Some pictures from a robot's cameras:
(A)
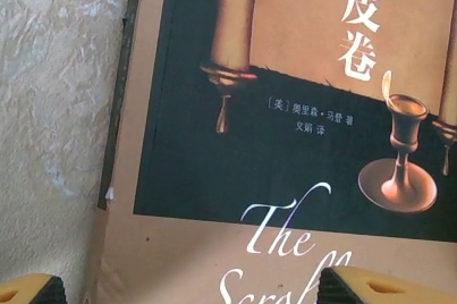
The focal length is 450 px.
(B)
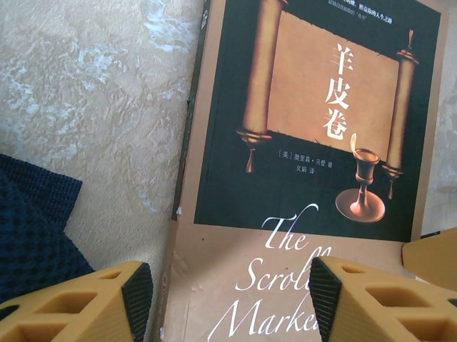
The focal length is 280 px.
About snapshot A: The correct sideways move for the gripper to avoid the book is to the left.
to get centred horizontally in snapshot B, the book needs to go left.
